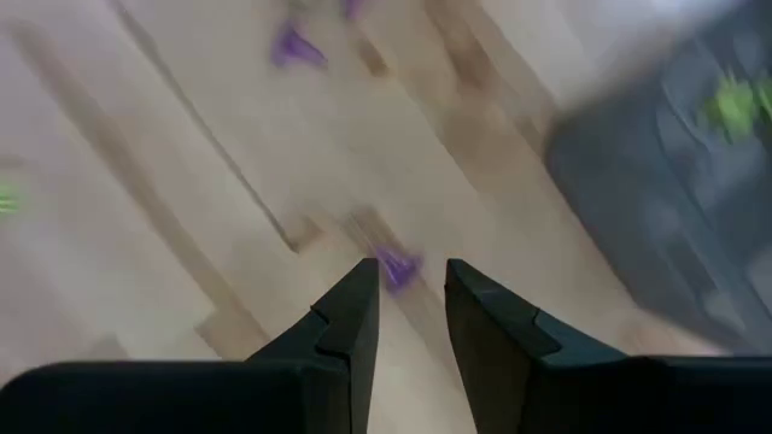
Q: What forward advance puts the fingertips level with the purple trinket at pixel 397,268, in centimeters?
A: 7.0cm
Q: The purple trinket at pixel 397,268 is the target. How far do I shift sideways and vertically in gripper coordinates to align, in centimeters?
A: 0.4cm left, then 3.4cm down
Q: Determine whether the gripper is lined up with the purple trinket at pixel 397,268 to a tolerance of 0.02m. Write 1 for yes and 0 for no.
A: 0
